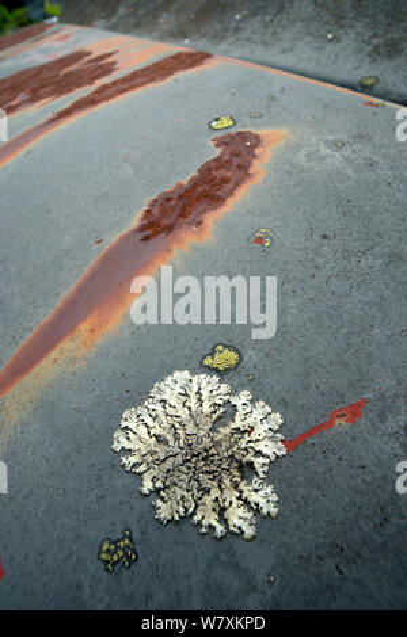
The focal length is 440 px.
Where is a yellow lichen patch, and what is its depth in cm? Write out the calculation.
Position in the image: (118, 552)
Edges: (102, 561), (133, 544)
Apparent span = √((133 − 102)² + (561 − 544)²) = 35 px
Real span ≈ 1.4 cm
Distance = focal length × real span / apparent span = 440 × 1.4 / 35 = 17.6 cm
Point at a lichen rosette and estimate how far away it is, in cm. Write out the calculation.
Position in the image: (202, 453)
Edges: (144, 401), (274, 517)
Apparent span = √((274 − 144)² + (517 − 401)²) = 174 px
Real span ≈ 7.2 cm
Distance = focal length × real span / apparent span = 440 × 7.2 / 174 = 18.2 cm
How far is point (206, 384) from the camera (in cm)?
20.0
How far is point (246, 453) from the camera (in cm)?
18.0
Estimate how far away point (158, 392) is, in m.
0.201
